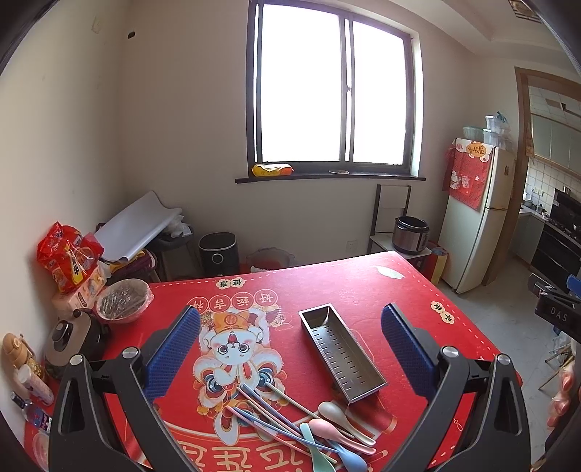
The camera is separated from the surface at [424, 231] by 136.6 cm.
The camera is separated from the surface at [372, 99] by 140.3 cm.
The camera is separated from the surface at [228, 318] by 60.1 cm.
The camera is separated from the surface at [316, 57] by 116.4 cm.
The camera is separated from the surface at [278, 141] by 140.9 cm.
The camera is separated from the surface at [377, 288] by 70.9 cm.
